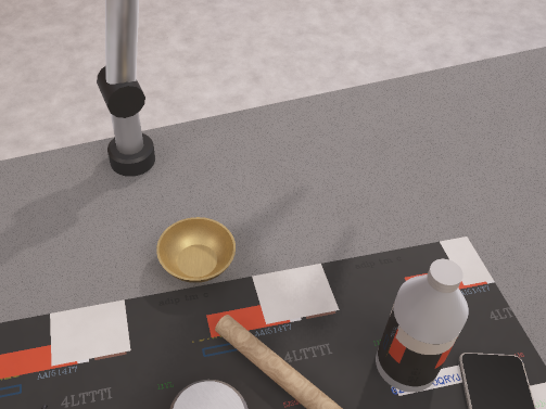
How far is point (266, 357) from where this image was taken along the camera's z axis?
0.709 meters

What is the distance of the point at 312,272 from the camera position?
819 mm

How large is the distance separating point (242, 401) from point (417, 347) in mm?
189

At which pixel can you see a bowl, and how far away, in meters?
[195,250], 0.829 meters

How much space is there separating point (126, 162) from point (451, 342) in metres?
0.504

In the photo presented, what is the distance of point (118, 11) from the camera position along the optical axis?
0.730 m

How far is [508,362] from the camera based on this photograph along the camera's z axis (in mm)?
742

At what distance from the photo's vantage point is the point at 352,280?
0.815m

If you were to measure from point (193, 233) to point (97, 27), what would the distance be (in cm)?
168.7

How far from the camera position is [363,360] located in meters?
0.741

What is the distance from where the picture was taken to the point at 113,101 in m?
0.807

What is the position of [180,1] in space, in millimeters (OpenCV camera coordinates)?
(-361, -795, 2401)

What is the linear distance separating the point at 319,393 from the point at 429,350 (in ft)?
0.417

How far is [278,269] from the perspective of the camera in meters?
0.821

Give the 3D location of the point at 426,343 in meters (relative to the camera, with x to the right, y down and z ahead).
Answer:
(0.150, 0.137, 0.637)
